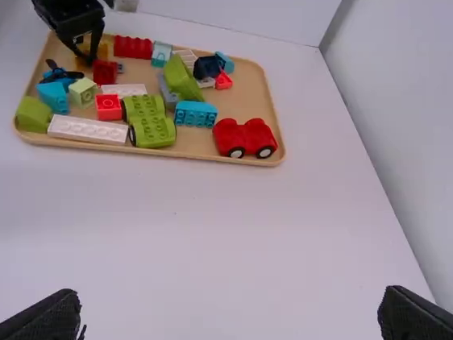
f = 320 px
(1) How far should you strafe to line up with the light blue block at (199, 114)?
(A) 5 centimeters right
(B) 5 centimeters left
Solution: B
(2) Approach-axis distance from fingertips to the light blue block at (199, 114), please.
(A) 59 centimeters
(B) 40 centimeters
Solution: B
